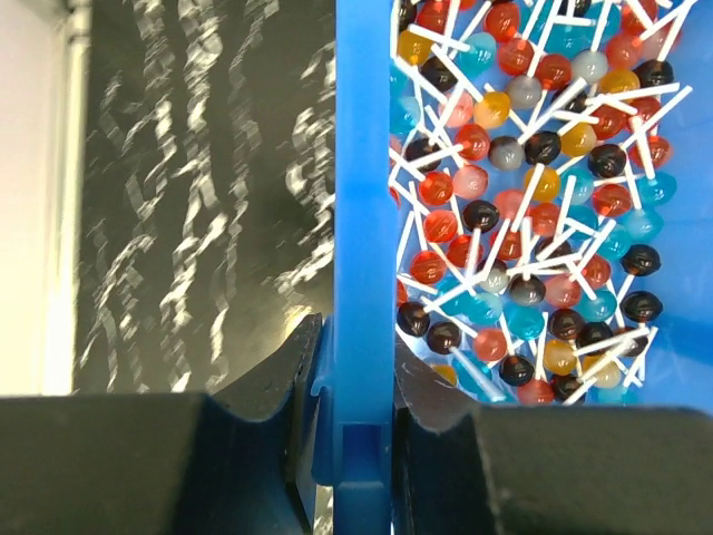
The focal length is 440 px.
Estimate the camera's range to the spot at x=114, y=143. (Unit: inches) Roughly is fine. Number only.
17
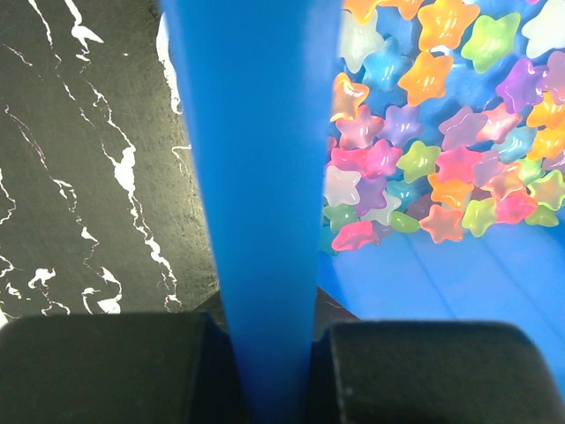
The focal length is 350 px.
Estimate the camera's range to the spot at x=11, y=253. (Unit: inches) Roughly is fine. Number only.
9
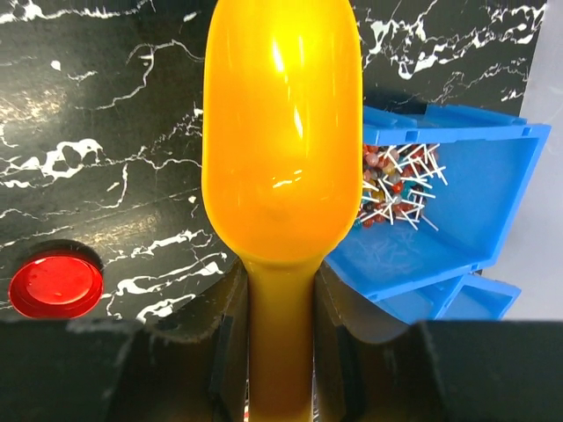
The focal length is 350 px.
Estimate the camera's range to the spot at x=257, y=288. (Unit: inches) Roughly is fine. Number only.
5
